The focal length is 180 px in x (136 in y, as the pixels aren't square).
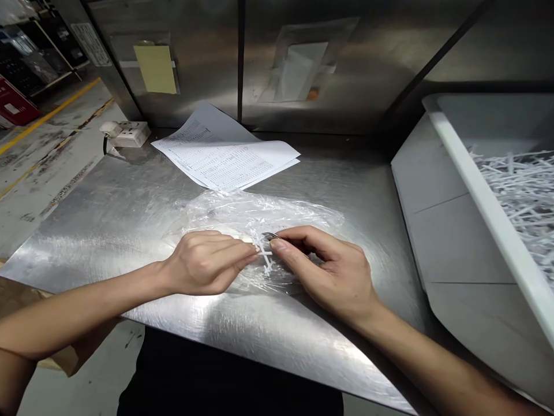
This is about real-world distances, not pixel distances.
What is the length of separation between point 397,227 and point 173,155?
44.8 cm

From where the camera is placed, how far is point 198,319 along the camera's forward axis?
22.1 centimetres

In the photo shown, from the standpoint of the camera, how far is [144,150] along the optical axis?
36.4cm

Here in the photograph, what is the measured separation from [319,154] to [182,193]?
0.310m

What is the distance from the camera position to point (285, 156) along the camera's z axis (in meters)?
0.414

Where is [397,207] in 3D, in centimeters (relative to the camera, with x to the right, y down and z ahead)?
(18.1, -0.2, 40.0)

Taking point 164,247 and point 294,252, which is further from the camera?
point 164,247

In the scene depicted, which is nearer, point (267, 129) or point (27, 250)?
point (27, 250)

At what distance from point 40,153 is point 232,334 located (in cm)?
258.0

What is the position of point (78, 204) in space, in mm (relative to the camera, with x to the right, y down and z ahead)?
(-403, -9, 253)

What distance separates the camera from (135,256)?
237mm

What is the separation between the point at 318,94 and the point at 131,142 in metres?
0.412

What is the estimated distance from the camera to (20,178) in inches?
34.97

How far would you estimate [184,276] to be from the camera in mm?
182

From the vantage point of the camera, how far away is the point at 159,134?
0.397 metres

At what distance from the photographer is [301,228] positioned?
0.233 meters

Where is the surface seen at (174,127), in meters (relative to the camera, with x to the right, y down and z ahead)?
(-0.260, -0.288, 0.414)

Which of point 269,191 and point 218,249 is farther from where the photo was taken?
point 269,191

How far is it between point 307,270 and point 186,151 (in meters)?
0.373

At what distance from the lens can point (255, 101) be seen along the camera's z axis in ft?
1.212

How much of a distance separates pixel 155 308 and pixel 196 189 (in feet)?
0.878
